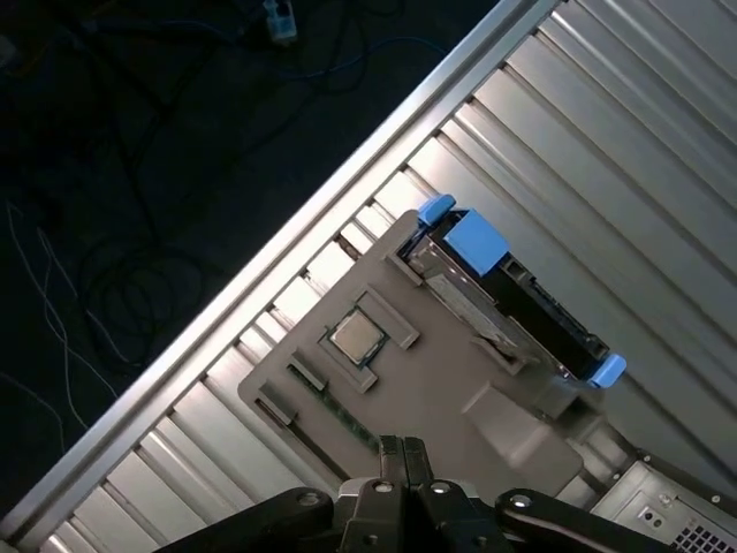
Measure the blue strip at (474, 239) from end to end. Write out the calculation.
True size ≈ 2.6 cm
Opposite edges: (458, 222), (497, 262)
Size in the image = √((497 - 458)² + (262 - 222)²) = 56 px
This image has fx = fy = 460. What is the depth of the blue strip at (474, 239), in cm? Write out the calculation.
Depth = focal length × true size / size in the image = 460 × 2.6 / 56 = 21.4 cm
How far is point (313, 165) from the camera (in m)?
1.201
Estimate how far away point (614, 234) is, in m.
0.371
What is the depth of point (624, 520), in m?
0.339
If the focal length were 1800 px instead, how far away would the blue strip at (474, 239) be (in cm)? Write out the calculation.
Depth = focal length × true size / size in the image = 1800 × 2.6 / 56 = 83.6 cm
